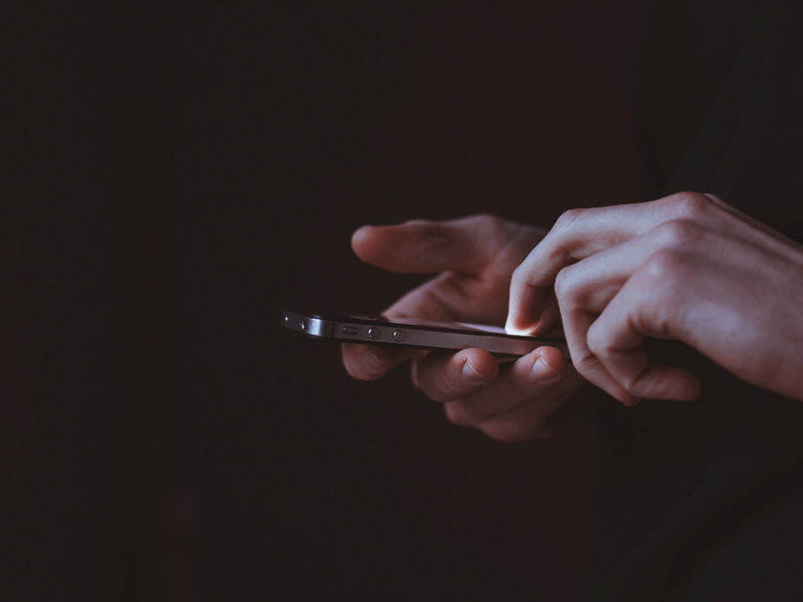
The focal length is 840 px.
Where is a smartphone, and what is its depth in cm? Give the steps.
Position in the image: (412, 332)
Opposite edges: (282, 322), (566, 348)
Size in pixels = √((566 - 282)² + (348 - 322)²) = 285 px
Physical size ≈ 11.0 cm
Distance = focal length × physical size / size in pixels = 840 × 11.0 / 285 = 32.4 cm
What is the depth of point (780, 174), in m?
0.29
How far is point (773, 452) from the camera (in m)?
0.29
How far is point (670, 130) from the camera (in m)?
0.42
